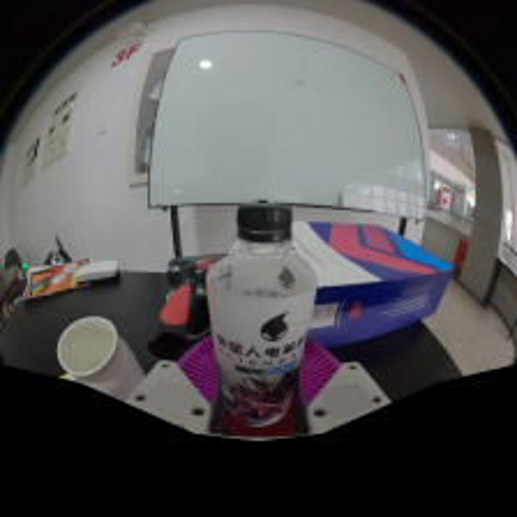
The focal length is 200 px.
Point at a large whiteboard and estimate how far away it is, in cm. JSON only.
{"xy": [243, 116], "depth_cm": 57.4}
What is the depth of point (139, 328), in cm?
25.7
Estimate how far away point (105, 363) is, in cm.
10.6
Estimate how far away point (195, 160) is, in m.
0.61
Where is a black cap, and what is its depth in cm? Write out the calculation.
Position in the image: (255, 222)
Opposite edges: (238, 222), (291, 222)
Size in the image = 291 − 238 = 53 px
Physical size ≈ 2.5 cm
Depth = focal length × physical size / size in the image = 200 × 2.5 / 53 = 9.4 cm
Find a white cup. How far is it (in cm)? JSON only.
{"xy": [109, 363], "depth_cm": 11.2}
